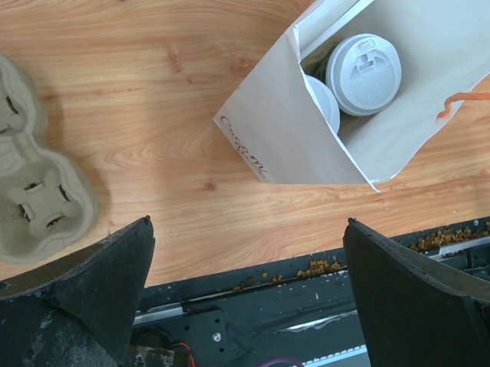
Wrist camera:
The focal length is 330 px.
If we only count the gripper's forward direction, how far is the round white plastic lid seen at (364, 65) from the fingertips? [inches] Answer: 10.0 in
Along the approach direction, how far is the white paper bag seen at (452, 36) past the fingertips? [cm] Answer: 24.0 cm
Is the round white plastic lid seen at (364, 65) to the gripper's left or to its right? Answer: right
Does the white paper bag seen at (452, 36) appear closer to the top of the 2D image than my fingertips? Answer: yes
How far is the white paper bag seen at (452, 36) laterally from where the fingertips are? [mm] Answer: right: 199 mm
